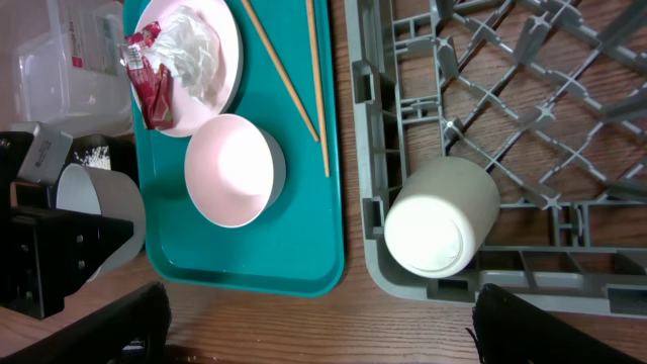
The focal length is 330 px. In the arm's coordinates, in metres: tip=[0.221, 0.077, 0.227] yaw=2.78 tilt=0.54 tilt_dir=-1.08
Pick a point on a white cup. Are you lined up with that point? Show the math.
White cup: at (443, 212)
Spot straight below the gripper: (401, 222)
Offset right in the image ~ 0.025 m
Offset up in the image ~ 0.008 m
Image right, in the arm's axes = (cos(yaw), sin(yaw)) = (cos(2.78), sin(2.78)) = (-0.935, 0.354)
Image up, in the arm's axes = (-sin(yaw), cos(yaw)) = (-0.354, -0.935)
Move = offset right * image right + offset up * image up = 0.025 * (-0.935, 0.354) + 0.008 * (-0.354, -0.935) = (-0.026, 0.001) m
Target = tip + move = (0.221, 0.077) + (-0.026, 0.001) = (0.195, 0.078) m
Length of the move = sqrt((-0.026)**2 + 0.001**2) = 0.026 m
Lined up (within 0.02 m)? 0.026 >= 0.02, so no
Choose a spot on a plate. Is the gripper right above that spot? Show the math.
Plate: at (192, 112)
Spot straight below the gripper: (401, 222)
Offset right in the image ~ -0.287 m
Offset up in the image ~ 0.094 m
Image right, in the arm's axes = (cos(yaw), sin(yaw)) = (cos(2.78), sin(2.78)) = (-0.935, 0.354)
Image up, in the arm's axes = (-sin(yaw), cos(yaw)) = (-0.354, -0.935)
Move = offset right * image right + offset up * image up = -0.287 * (-0.935, 0.354) + 0.094 * (-0.354, -0.935) = (0.235, -0.189) m
Target = tip + move = (0.221, 0.077) + (0.235, -0.189) = (0.456, -0.112) m
Length of the move = sqrt(0.235**2 + (-0.189)**2) = 0.302 m
Lined up (within 0.02 m)? 0.302 >= 0.02, so no
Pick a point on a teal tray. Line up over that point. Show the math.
Teal tray: at (277, 256)
Spot straight below the gripper: (401, 222)
Offset right in the image ~ -0.162 m
Offset up in the image ~ -0.077 m
Image right, in the arm's axes = (cos(yaw), sin(yaw)) = (cos(2.78), sin(2.78)) = (-0.935, 0.354)
Image up, in the arm's axes = (-sin(yaw), cos(yaw)) = (-0.354, -0.935)
Move = offset right * image right + offset up * image up = -0.162 * (-0.935, 0.354) + (-0.077) * (-0.354, -0.935) = (0.179, 0.015) m
Target = tip + move = (0.221, 0.077) + (0.179, 0.015) = (0.400, 0.092) m
Length of the move = sqrt(0.179**2 + 0.015**2) = 0.180 m
Already lined up (within 0.02 m)? 0.180 >= 0.02, so no
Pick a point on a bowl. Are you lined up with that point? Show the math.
Bowl: at (235, 161)
Spot straight below the gripper: (401, 222)
Offset right in the image ~ -0.215 m
Offset up in the image ~ 0.033 m
Image right, in the arm's axes = (cos(yaw), sin(yaw)) = (cos(2.78), sin(2.78)) = (-0.935, 0.354)
Image up, in the arm's axes = (-sin(yaw), cos(yaw)) = (-0.354, -0.935)
Move = offset right * image right + offset up * image up = -0.215 * (-0.935, 0.354) + 0.033 * (-0.354, -0.935) = (0.189, -0.107) m
Target = tip + move = (0.221, 0.077) + (0.189, -0.107) = (0.410, -0.030) m
Length of the move = sqrt(0.189**2 + (-0.107)**2) = 0.217 m
Lined up (within 0.02 m)? 0.217 >= 0.02, so no
